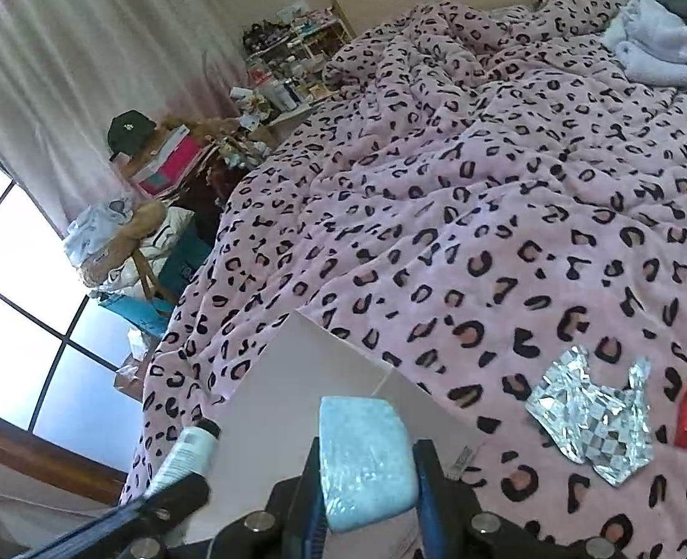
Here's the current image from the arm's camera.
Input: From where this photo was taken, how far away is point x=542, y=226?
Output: 17.2 in
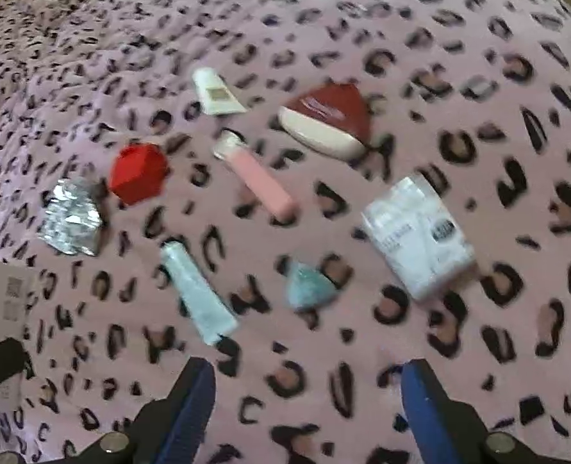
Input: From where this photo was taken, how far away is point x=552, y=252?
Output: 10.4 in
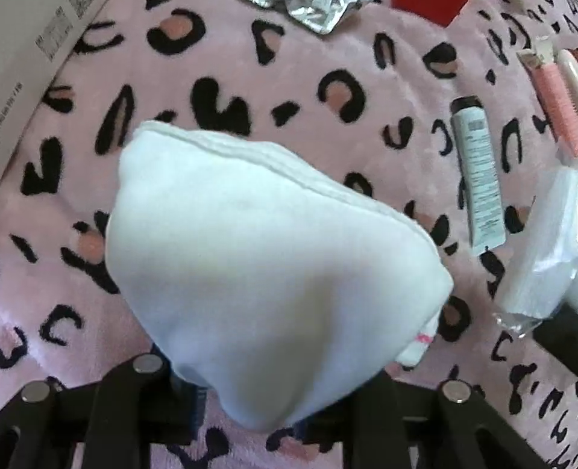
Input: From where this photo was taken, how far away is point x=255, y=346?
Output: 2.6 in
